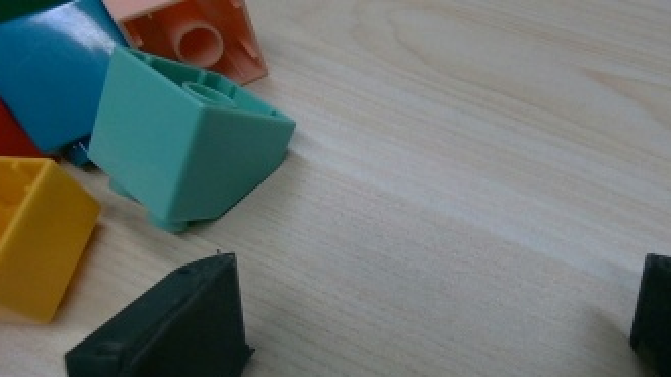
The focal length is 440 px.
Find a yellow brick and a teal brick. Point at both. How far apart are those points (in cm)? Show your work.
Yellow brick: pixel (15, 238), depth: about 8.7 cm
Teal brick: pixel (187, 142), depth: about 9.4 cm
Offset across the image: about 3.7 cm
Depth offset = 9.4 - 8.7 = 0.7 cm
Distance = sqrt(offset across the image^2 + depth offset^2) = sqrt(3.7^2 + 0.7^2) = 3.8 cm
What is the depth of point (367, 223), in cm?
11.5
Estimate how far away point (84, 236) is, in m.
0.106
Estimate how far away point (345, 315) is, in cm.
10.3
